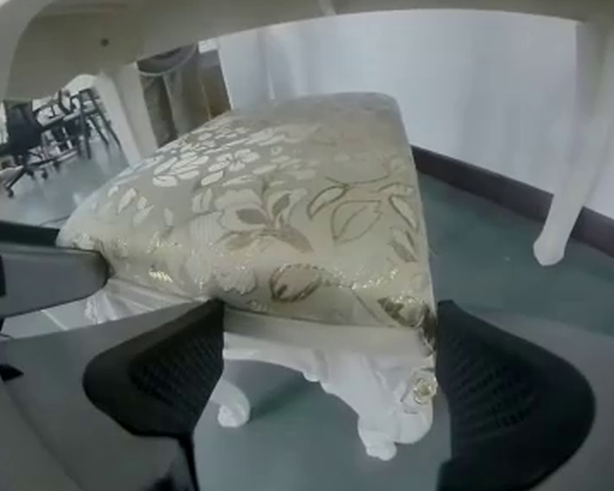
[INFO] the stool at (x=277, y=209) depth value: 4.0 inches
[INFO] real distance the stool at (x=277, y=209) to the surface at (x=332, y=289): 1.5 inches
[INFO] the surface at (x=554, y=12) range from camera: 6.4 inches
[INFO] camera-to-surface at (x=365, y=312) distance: 3.1 inches
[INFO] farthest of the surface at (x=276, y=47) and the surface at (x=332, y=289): the surface at (x=276, y=47)
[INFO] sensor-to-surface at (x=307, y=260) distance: 3.4 inches
